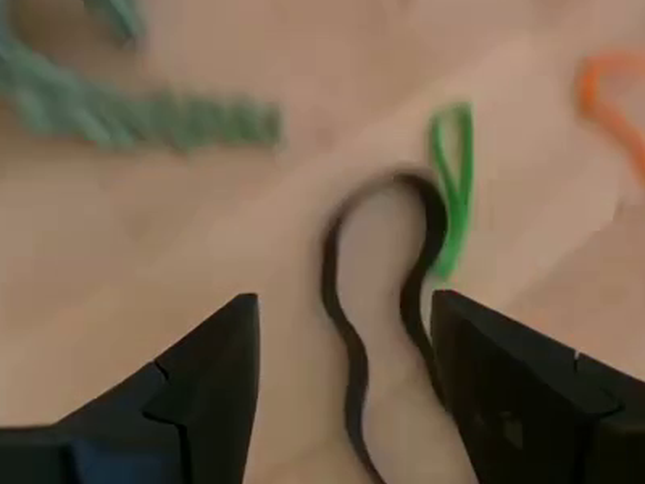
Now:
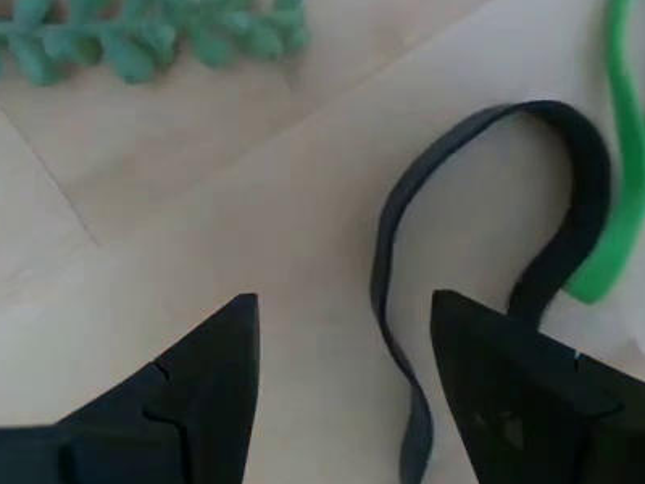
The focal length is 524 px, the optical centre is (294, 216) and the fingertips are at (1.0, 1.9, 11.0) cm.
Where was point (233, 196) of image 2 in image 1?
[232, 229]
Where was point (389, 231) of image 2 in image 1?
[331, 245]
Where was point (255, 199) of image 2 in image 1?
[247, 231]
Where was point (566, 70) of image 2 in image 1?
[417, 158]
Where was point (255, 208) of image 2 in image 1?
[246, 238]
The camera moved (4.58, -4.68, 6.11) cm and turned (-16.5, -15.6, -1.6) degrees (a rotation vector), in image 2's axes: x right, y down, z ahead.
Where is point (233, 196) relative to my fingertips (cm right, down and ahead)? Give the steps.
Same point in image 1: (232, 229)
Lens distortion: small
Without the rotation = (232, 229) rotated by (16.5, 15.6, 1.6) degrees = (379, 74)
Parallax in x = 379 - 233 = 146 px
Pixels from centre = 379 - 294 = 85 px
Depth = (focal length * move right - pixels from centre * move ahead) / parallax = (524 * 4.58 - 85 * 6.11) / 146 = (2399.92 - 519.35) / 146 = 1880.57 / 146 = 12.9 cm
Right of the camera = (x - centre x) * depth / focal length = (233 - 294) * 12.9 / 524 = -1.5 cm
Down from the camera = (y - centre y) * depth / focal length = (196 - 216) * 12.9 / 524 = -0.5 cm
From the fingertips = (right, down, depth) - fingertips = (-1.5, -0.5, 12.9) - (1.0, 1.9, 11.0) = (-2.5, -2.4, 1.9) cm
Is that point where the fingertips would close? no
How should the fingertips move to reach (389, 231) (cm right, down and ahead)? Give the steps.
Same point in image 1: (331, 245)
Lens distortion: small
Without the rotation = (331, 245) rotated by (16.5, 15.6, 1.6) degrees = (486, 91)
Parallax in y = 91 - 231 = -140 px
Pixels from centre = 91 - 216 = -125 px
Depth = (focal length * move down - pixels from centre * move ahead) / parallax = (524 * (-4.68) - (-125) * 6.11) / (-140) = (-2452.32 - (-763.75)) / (-140) = -1688.57 / (-140) = 12.1 cm
Right of the camera = (x - centre x) * depth / focal length = (389 - 294) * 12.1 / 524 = 2.2 cm
Down from the camera = (y - centre y) * depth / focal length = (231 - 216) * 12.1 / 524 = 0.3 cm
From the fingertips = (right, down, depth) - fingertips = (2.2, 0.3, 12.1) - (1.0, 1.9, 11.0) = (1.2, -1.6, 1.1) cm
Is that point where the fingertips would close? no
